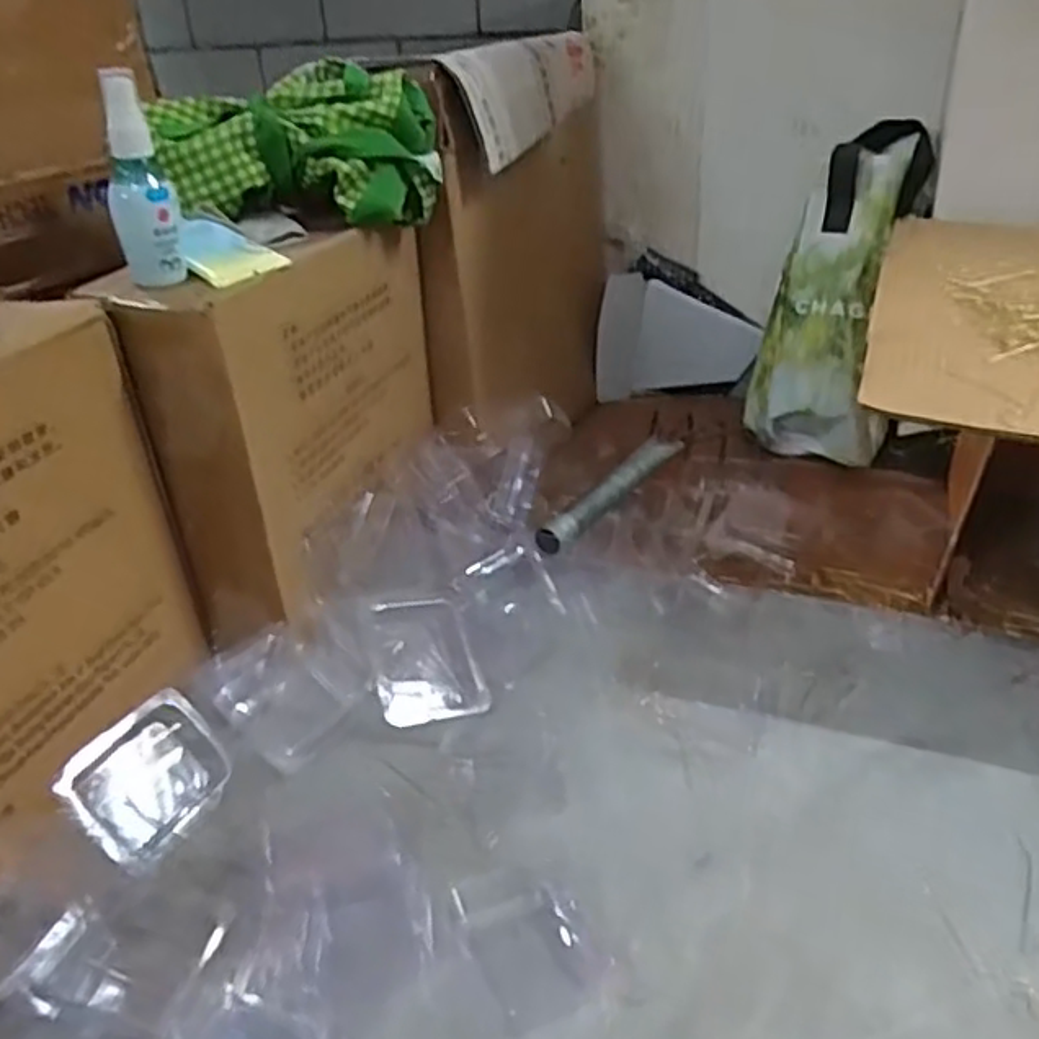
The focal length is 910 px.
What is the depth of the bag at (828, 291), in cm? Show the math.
Edges: (887, 118), (824, 460)
True size: about 32.9 cm
Size in the image = sqrt((887 - 824)^2 + (460 - 118)^2) = 348 px
Distance from the camera = focal length * true size / size in the image = 910 * 32.9 / 348 = 86.0 cm
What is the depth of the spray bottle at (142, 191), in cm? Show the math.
Edges: (120, 68), (157, 288)
True size: about 13.1 cm
Size in the image = sqrt((157 - 120)^2 + (288 - 68)^2) = 223 px
Distance from the camera = focal length * true size / size in the image = 910 * 13.1 / 223 = 53.5 cm
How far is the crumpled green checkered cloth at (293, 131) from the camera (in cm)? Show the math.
Edges: (152, 141), (436, 141)
True size: about 20.8 cm
Size in the image = 436 - 152 = 284 px
Distance from the camera = focal length * true size / size in the image = 910 * 20.8 / 284 = 66.6 cm
